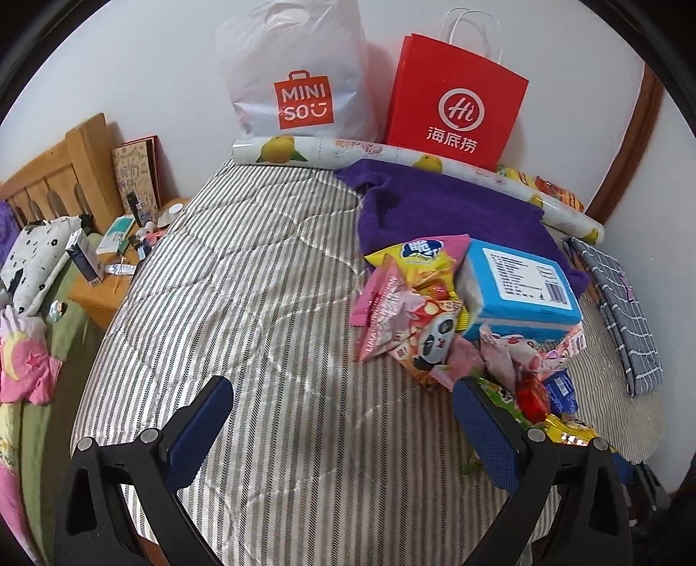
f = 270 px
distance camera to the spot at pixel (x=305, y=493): 147mm
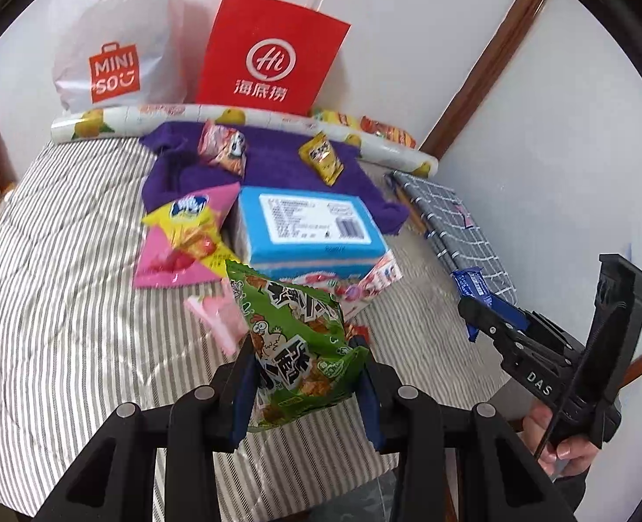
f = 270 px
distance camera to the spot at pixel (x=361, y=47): 473mm
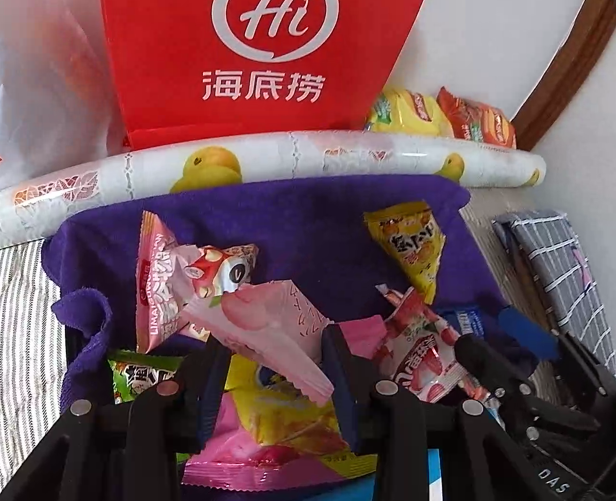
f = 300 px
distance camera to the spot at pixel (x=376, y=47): 193mm
